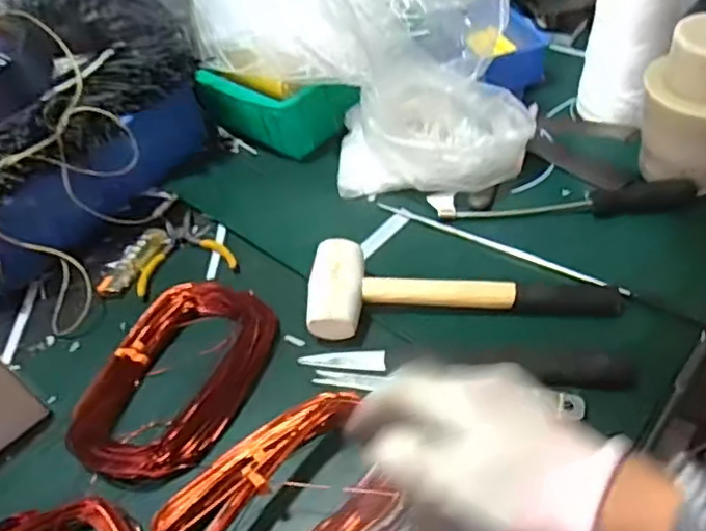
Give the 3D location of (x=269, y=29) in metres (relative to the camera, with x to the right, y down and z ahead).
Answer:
(-0.079, -0.232, 0.651)

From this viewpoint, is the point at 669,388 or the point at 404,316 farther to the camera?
the point at 404,316

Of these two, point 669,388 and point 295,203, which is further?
point 295,203

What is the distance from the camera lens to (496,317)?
1.703 ft

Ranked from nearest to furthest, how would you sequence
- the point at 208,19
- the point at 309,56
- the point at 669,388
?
the point at 669,388 → the point at 309,56 → the point at 208,19

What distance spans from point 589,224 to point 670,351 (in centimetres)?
16.2

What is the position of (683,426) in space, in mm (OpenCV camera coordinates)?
(630, 307, 1107)

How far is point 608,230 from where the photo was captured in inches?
23.65

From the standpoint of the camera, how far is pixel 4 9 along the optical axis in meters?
0.67

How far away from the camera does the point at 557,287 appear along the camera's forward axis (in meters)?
0.52

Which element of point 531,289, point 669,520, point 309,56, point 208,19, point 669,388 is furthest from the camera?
point 208,19

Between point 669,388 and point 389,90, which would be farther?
point 389,90

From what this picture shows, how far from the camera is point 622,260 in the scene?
23.62 inches

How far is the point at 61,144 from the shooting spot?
60.7 centimetres

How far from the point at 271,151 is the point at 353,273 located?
27.0 cm

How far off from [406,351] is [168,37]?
434mm

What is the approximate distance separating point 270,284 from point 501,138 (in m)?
0.27

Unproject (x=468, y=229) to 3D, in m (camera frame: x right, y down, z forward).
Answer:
(0.114, -0.036, 0.607)

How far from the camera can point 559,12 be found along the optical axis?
86.4 cm

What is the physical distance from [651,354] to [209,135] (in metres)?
0.55

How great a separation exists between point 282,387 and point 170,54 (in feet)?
1.17

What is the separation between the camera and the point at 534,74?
748mm

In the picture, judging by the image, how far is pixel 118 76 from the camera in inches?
26.06
